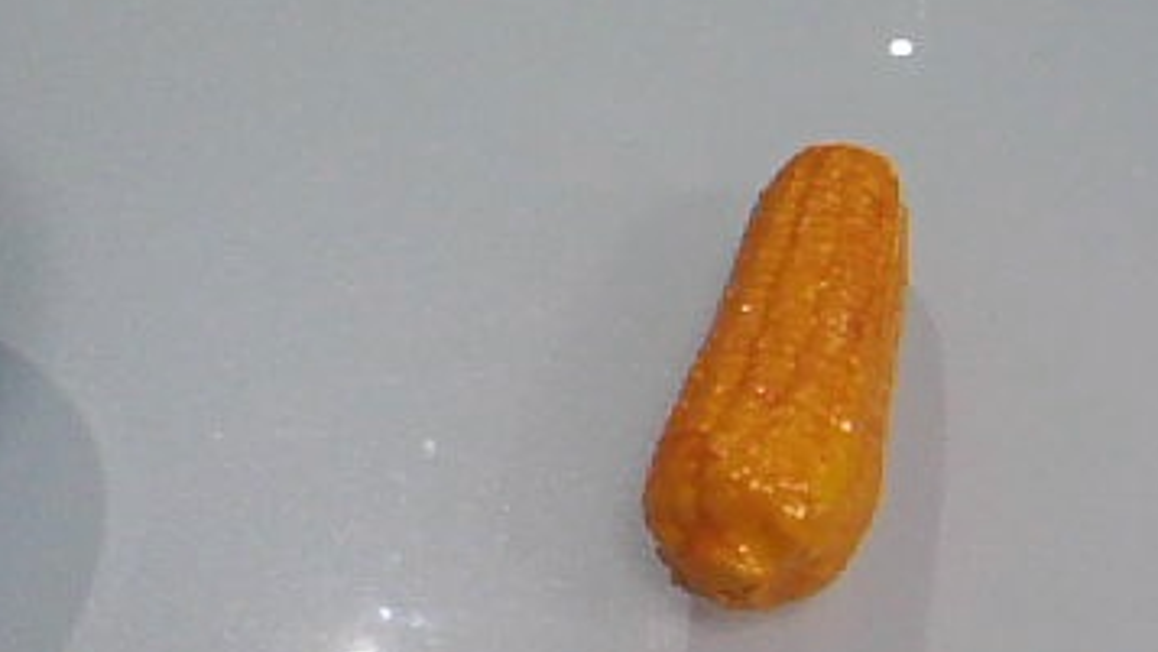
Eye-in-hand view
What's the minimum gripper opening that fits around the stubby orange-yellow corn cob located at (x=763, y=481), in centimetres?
Around 4.3 centimetres across.
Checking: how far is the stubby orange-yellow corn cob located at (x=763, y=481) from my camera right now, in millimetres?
About 310 millimetres from the camera.
